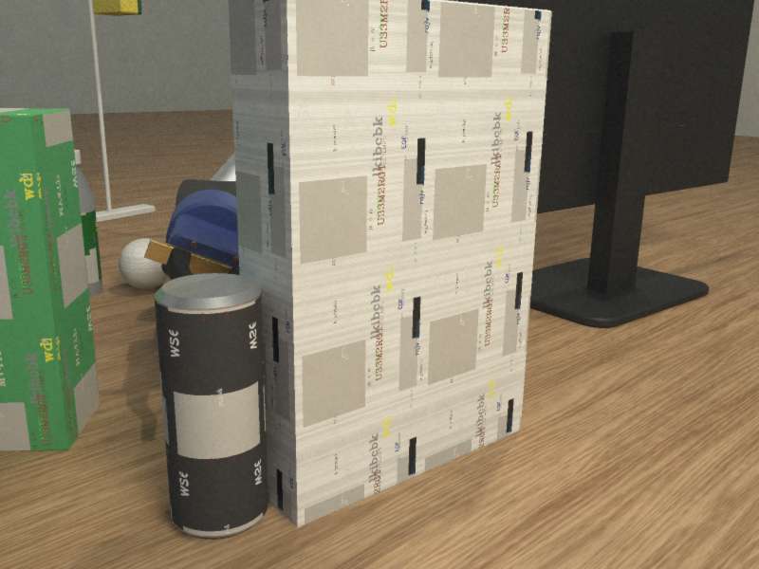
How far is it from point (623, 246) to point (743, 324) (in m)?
0.14

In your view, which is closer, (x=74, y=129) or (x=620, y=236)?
(x=620, y=236)

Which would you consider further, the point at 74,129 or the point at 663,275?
the point at 74,129

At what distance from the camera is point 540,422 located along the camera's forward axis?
0.52 meters

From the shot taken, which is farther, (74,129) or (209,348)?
(74,129)

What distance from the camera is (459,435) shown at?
0.47 metres

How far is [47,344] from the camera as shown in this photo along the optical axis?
17.90 inches

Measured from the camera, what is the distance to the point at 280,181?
352 mm

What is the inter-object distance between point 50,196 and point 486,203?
0.867ft

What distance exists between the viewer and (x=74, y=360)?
48.7cm

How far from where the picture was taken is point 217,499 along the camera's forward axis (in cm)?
37.8

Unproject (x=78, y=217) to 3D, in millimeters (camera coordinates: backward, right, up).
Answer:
(-496, -204, 45)

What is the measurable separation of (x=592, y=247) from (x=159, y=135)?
2224 mm

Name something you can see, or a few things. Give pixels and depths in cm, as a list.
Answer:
- box (386, 231): 39.0 cm
- can (212, 402): 36.2 cm

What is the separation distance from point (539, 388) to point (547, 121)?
27.5 centimetres

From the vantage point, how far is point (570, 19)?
27.42 inches

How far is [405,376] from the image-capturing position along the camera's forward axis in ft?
1.39

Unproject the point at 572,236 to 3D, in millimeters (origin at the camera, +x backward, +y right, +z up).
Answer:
(-1120, 295, 73)
